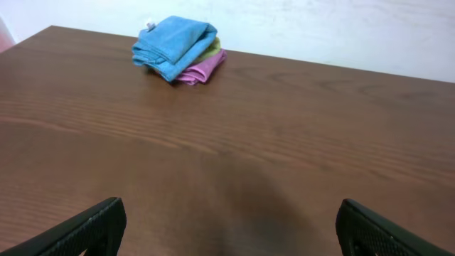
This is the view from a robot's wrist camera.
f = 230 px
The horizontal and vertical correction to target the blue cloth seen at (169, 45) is 11.2 cm left and 2.1 cm up.
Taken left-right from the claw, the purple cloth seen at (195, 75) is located 7.0 cm left.
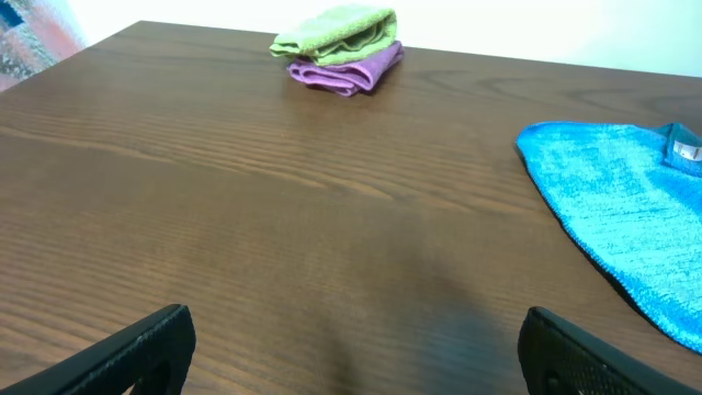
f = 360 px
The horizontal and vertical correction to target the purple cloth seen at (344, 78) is 1.1 cm left and 1.2 cm up.
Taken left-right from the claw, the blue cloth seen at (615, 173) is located 25.7 cm right.
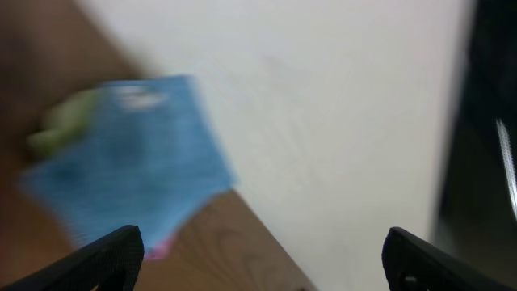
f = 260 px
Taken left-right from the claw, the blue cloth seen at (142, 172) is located 8.7 cm left.
